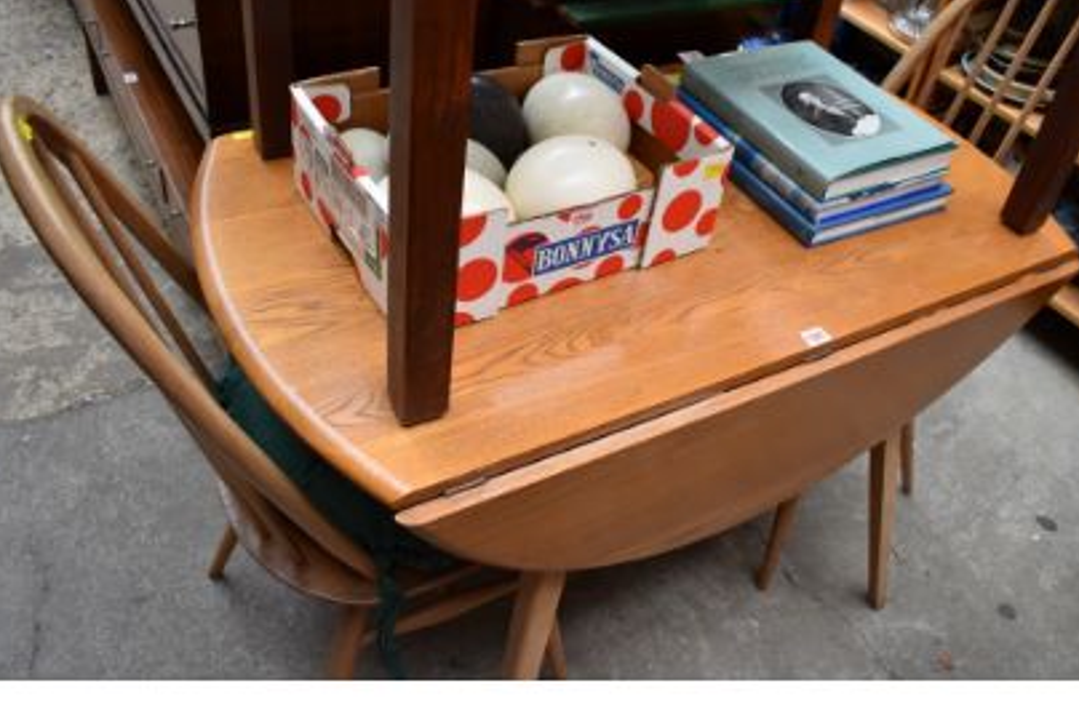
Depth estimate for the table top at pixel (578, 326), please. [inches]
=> 54 inches
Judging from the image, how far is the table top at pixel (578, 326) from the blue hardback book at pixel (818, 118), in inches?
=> 15 inches
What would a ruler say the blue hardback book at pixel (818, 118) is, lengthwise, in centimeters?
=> 30 centimeters
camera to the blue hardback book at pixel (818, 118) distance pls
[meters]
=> 1.55 meters
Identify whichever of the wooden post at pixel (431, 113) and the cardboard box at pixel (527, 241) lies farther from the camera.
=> the cardboard box
